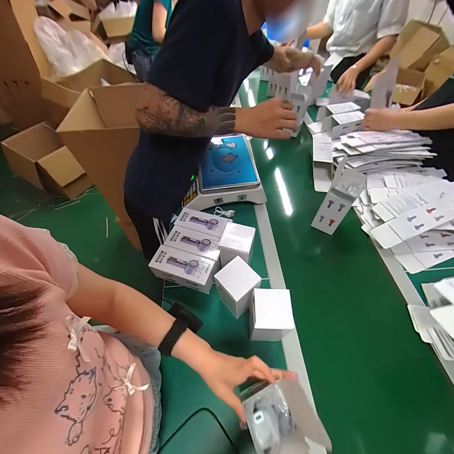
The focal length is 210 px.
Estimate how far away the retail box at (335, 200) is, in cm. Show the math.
Endpoints: (345, 157), (313, 227)
True size ≈ 23.5 cm
Size in the image = √((345 - 313)² + (227 - 157)²) = 77 px
Distance = focal length × true size / size in the image = 210 × 23.5 / 77 = 64.1 cm
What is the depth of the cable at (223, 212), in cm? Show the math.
Endpoints: (214, 210), (234, 214)
True size ≈ 7.0 cm
Size in the image = √((234 - 214)² + (214 - 210)²) = 20 px
Distance = focal length × true size / size in the image = 210 × 7.0 / 20 = 73.5 cm
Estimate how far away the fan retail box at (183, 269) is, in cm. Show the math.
Endpoints: (150, 261), (214, 282)
True size ≈ 18.3 cm
Size in the image = √((214 - 150)² + (282 - 261)²) = 67 px
Distance = focal length × true size / size in the image = 210 × 18.3 / 67 = 57.4 cm
